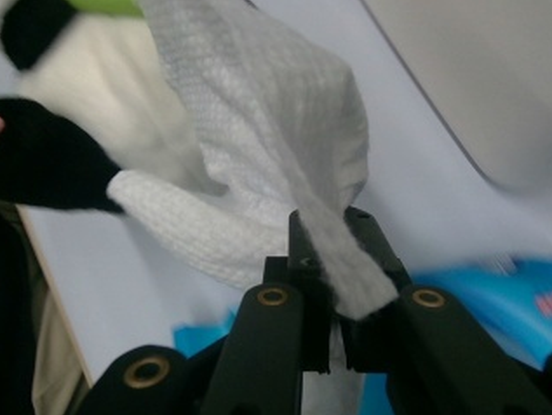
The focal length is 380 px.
> How far apart are point <56, 342> and point <42, 314> in real space, point to point, in mm? No need to be exact. Say it as you would aloud.
twenty-nine millimetres
> whats closer to the camera point <262, 96> or point <401, 295>
point <401, 295>
> Is point <42, 314> nearer the camera than point <49, 231> is?
no
> Report the depth value at point <56, 342>. Measure in mm. No need to be exact. Say it as you would aloud.
three hundred forty-nine millimetres
